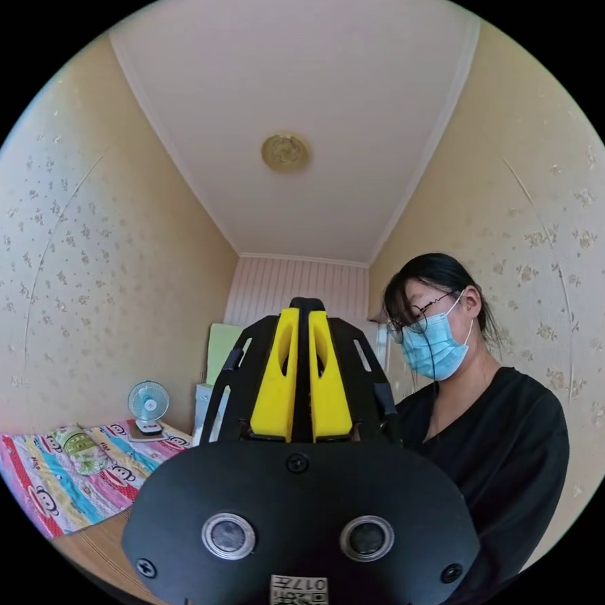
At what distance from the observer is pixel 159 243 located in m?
1.56

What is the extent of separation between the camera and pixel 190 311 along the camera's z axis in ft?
7.01

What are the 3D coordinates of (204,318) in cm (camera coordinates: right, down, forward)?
(-133.8, 20.5, 243.4)

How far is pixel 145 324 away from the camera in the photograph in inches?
56.97

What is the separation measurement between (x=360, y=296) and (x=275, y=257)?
1562mm

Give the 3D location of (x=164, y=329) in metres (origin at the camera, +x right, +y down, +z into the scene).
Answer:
(-1.450, 0.262, 1.705)

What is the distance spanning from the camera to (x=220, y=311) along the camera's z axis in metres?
2.85

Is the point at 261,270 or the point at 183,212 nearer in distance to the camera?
the point at 183,212

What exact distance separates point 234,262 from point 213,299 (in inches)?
33.77

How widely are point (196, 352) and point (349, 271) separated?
2614 mm

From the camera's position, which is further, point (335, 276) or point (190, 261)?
point (335, 276)

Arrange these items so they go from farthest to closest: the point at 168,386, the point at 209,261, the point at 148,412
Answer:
the point at 209,261 > the point at 168,386 > the point at 148,412

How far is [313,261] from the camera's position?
3209mm

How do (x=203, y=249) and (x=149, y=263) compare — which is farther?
(x=203, y=249)

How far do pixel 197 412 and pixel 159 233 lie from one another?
2.17m

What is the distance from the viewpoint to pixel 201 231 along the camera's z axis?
2.22m

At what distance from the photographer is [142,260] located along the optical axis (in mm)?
1375

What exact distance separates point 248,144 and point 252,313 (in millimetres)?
2268

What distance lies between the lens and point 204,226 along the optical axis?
2.28 m

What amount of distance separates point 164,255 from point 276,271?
180.9 cm

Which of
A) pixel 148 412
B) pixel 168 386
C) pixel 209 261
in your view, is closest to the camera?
pixel 148 412

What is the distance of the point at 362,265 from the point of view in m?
3.15

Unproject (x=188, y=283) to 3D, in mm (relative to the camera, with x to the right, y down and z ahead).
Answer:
(-1364, -238, 2072)
